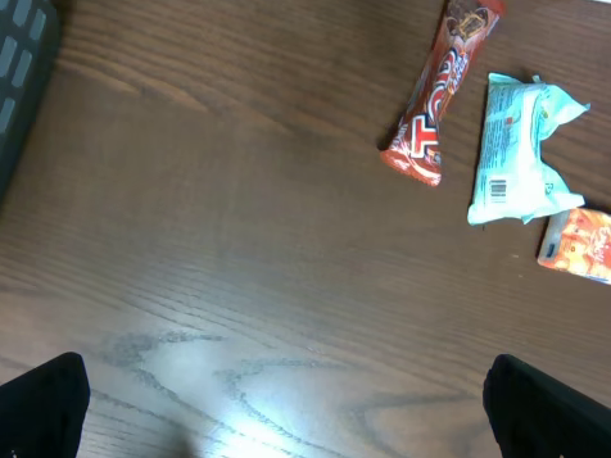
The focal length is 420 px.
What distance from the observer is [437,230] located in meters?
0.368

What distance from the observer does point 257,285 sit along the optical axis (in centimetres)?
35.7

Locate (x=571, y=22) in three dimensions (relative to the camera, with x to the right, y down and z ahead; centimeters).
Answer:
(23.5, -18.3, 37.8)

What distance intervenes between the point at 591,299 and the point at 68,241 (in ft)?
1.508

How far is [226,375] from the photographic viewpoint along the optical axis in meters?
0.355

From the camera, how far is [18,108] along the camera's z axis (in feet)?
1.000

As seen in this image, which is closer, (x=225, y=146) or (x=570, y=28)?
(x=225, y=146)

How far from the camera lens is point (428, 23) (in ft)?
1.206

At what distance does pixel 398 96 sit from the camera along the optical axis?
365 millimetres

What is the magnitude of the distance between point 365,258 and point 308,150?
105 mm

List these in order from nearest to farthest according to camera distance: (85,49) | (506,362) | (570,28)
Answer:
(506,362)
(85,49)
(570,28)

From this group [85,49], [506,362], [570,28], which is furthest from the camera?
[570,28]

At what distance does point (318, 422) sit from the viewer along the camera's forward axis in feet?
1.185

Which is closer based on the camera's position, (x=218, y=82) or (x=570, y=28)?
(x=218, y=82)

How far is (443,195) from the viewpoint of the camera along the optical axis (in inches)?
14.49

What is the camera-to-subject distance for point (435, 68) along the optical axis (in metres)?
0.350

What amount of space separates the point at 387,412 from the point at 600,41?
1.241 feet

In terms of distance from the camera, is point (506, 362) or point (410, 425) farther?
point (410, 425)

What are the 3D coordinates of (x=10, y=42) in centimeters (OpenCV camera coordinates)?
(-19.7, -12.5, 26.7)

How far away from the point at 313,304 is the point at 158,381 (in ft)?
0.489

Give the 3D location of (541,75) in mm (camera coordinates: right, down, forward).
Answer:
(207, -136, 375)

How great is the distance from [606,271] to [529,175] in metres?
0.105

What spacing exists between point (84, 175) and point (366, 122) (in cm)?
24.6
